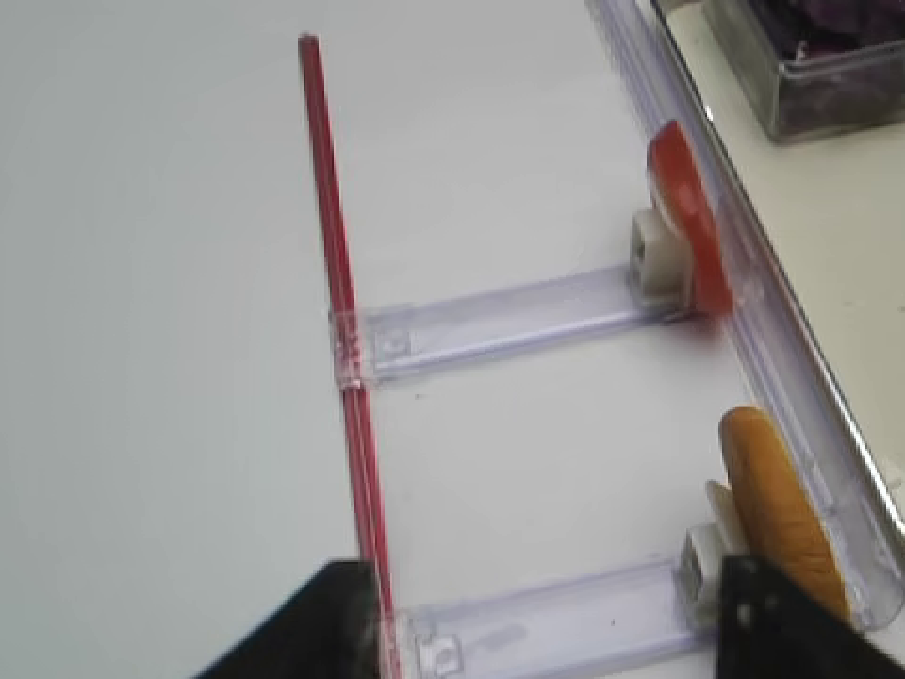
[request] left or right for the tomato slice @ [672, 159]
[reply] right
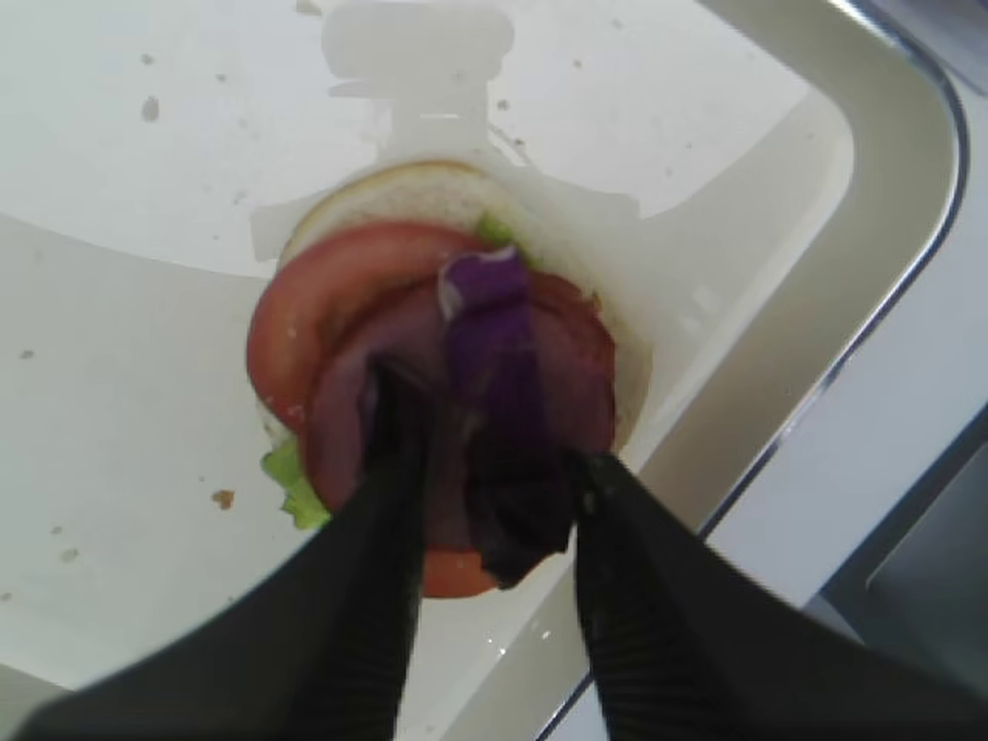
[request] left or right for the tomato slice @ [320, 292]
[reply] left
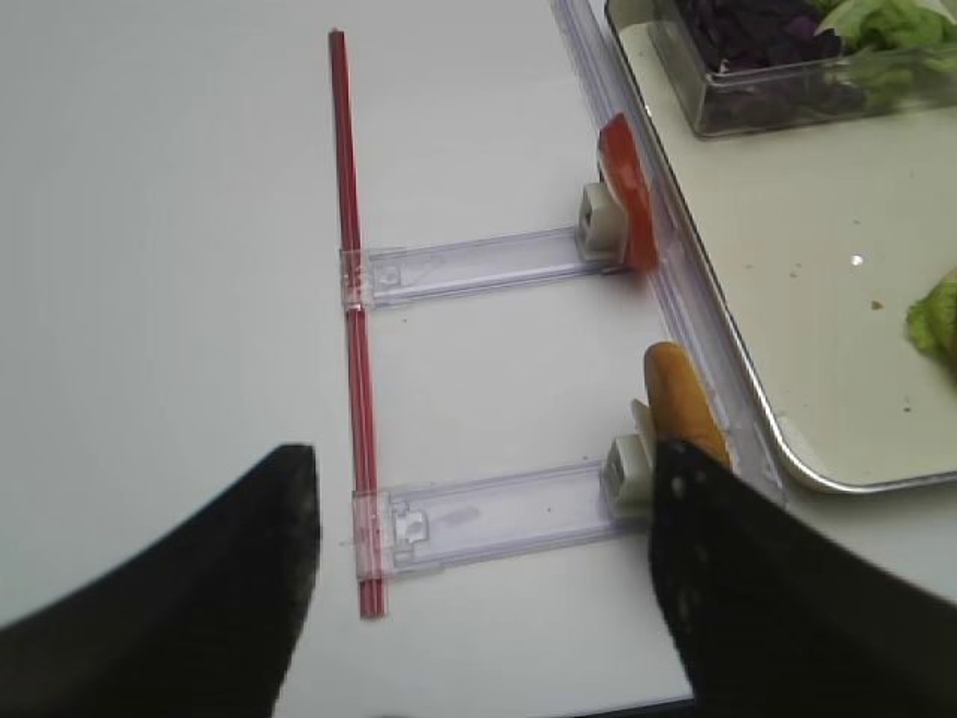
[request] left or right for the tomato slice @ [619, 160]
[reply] right
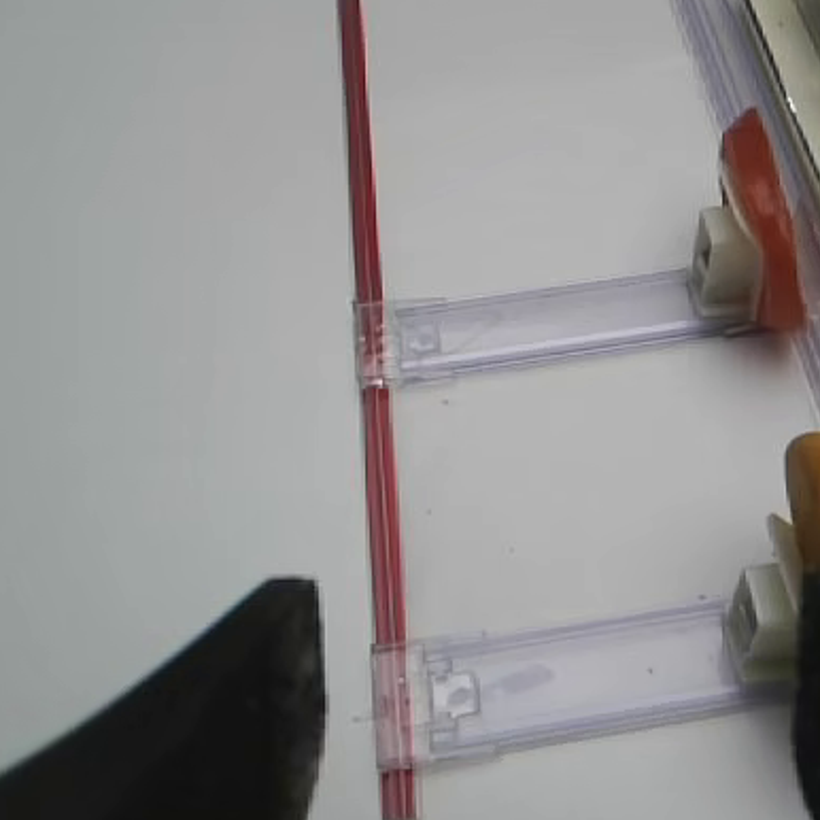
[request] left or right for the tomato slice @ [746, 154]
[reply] right
